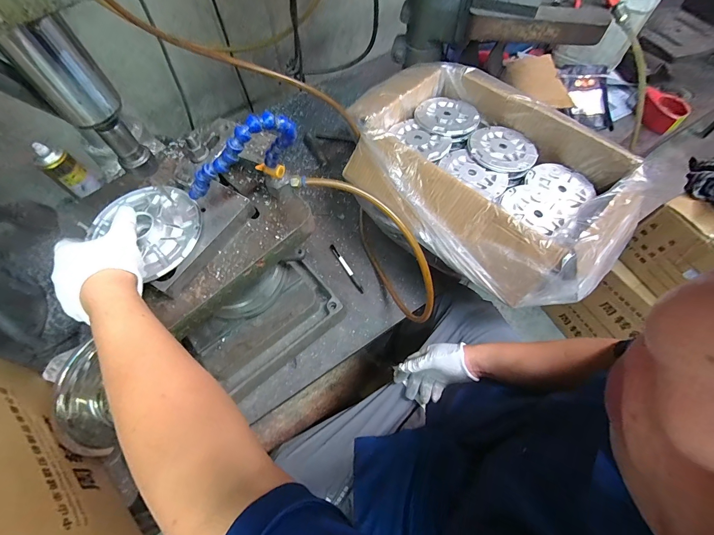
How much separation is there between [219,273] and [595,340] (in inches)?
20.14

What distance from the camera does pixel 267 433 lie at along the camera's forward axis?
853 millimetres

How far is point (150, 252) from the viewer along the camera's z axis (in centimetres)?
39.0

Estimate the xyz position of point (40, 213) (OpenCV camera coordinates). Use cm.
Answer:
(-84.4, -14.3, 88.3)

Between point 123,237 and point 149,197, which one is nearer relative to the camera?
point 123,237

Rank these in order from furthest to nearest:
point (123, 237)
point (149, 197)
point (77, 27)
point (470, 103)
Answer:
point (77, 27), point (470, 103), point (149, 197), point (123, 237)

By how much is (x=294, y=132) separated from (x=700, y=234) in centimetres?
95.0

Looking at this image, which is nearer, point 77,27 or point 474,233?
point 474,233

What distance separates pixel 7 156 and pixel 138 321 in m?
1.01

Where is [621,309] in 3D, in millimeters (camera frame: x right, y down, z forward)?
(805, 129, 1005)

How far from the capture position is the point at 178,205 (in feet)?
1.39

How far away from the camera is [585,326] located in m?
1.17

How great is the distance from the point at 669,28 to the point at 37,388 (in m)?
1.92

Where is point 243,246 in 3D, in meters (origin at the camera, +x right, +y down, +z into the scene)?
(-0.145, -0.027, 0.424)

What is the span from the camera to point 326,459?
0.56 m

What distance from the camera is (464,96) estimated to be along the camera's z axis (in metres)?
0.74

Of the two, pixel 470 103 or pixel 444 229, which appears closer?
pixel 444 229

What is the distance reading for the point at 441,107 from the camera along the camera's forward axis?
2.421ft

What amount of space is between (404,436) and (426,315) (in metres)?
0.20

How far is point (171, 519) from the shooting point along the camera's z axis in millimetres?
217

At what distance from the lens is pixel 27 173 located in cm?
93.5

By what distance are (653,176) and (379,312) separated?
177.2 centimetres

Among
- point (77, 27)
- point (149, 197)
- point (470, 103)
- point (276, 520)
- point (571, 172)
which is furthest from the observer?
point (77, 27)
